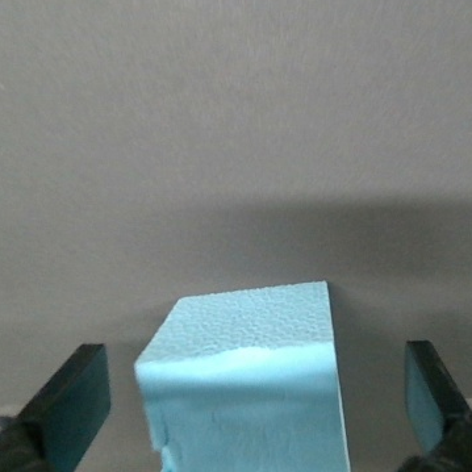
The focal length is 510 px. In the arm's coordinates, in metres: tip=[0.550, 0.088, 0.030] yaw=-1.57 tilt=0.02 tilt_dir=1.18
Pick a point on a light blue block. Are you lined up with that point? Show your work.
Light blue block: at (238, 380)
Spot straight below the gripper: (258, 375)
Error right in the picture ≈ -0.004 m
Error up in the picture ≈ 0.010 m
Picture right, in the arm's axes = (cos(yaw), sin(yaw)) = (cos(-1.57), sin(-1.57)) = (0.001, -1.000)
Picture up, in the arm's axes = (-sin(yaw), cos(yaw)) = (1.000, 0.001)
Move = error right × picture right + error up × picture up = -0.004 × (0.001, -1.000) + 0.010 × (1.000, 0.001) = (0.010, 0.004) m
Goal = tip + move = (0.550, 0.088) + (0.010, 0.004) = (0.560, 0.092) m
Length of the move = √(0.010² + 0.004²) = 0.011 m
Lined up (within 0.02 m)? 0.011 < 0.02, so yes
